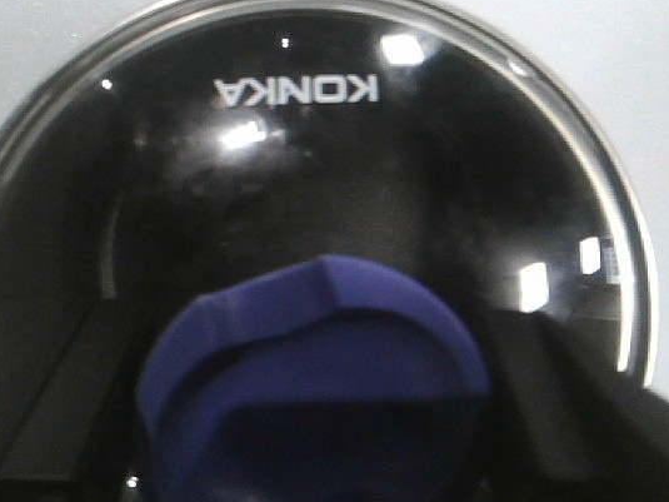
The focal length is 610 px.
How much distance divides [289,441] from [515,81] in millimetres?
97

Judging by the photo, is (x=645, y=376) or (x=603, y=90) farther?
(x=603, y=90)

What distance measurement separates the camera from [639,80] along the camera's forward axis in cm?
23.9

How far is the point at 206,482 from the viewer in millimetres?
89

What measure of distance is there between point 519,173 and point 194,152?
0.258 feet

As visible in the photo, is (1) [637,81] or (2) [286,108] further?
(1) [637,81]

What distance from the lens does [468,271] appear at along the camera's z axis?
0.153m

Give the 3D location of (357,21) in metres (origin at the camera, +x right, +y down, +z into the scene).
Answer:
(0.005, -0.053, 0.140)

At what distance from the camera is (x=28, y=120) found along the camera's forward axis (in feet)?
0.452

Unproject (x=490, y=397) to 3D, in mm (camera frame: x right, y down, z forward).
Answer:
(23, 21, 93)

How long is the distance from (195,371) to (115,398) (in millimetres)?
11

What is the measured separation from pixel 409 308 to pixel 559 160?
7.6 cm

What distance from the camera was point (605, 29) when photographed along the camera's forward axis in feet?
0.767

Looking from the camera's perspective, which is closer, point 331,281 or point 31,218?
point 331,281

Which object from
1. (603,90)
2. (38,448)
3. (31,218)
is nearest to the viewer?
(38,448)

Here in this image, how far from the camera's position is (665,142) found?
0.245 meters

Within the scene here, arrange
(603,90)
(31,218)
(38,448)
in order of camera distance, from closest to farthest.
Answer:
(38,448) → (31,218) → (603,90)

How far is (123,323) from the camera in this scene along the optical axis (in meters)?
0.097

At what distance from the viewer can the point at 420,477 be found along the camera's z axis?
0.303 feet

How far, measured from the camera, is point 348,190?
0.496ft

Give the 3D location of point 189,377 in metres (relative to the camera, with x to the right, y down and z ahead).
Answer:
(-0.020, 0.018, 0.088)

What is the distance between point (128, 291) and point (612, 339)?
0.382ft
